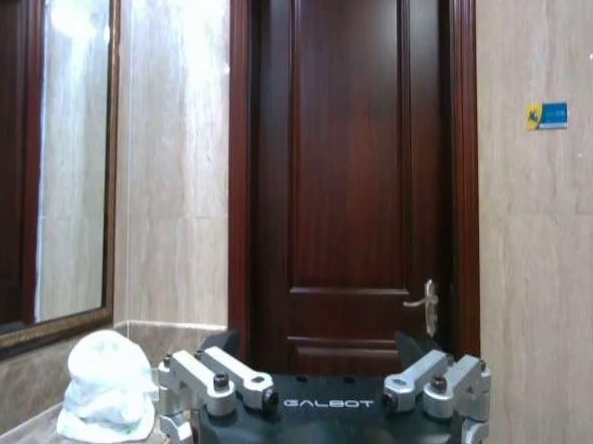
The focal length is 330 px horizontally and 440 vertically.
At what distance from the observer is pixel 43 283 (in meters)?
1.163

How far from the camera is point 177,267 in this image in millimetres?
1127

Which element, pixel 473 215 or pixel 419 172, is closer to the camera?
pixel 473 215

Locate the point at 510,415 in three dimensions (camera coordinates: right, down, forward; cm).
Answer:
(67.4, 45.7, 98.9)

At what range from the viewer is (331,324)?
1149 millimetres

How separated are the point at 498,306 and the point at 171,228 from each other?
1.105 metres

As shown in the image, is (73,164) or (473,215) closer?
(473,215)

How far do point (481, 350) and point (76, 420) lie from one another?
110.4cm

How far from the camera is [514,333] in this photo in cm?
100.2

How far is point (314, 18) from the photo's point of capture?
121.0 centimetres

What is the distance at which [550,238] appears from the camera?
39.87 inches

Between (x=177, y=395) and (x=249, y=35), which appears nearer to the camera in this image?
(x=177, y=395)

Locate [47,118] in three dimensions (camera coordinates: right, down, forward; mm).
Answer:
(-920, -287, 1210)

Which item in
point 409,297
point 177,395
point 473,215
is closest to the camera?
point 177,395

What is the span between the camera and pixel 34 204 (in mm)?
1190

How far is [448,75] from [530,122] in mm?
284

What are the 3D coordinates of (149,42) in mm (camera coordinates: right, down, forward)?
(-537, -491, 1195)

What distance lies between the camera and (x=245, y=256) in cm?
108.2

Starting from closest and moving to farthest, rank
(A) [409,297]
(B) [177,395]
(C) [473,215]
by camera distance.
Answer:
(B) [177,395] < (C) [473,215] < (A) [409,297]

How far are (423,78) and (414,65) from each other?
0.156ft

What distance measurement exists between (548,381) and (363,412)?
120.5cm

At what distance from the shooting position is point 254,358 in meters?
1.128

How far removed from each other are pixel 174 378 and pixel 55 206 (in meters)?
1.325
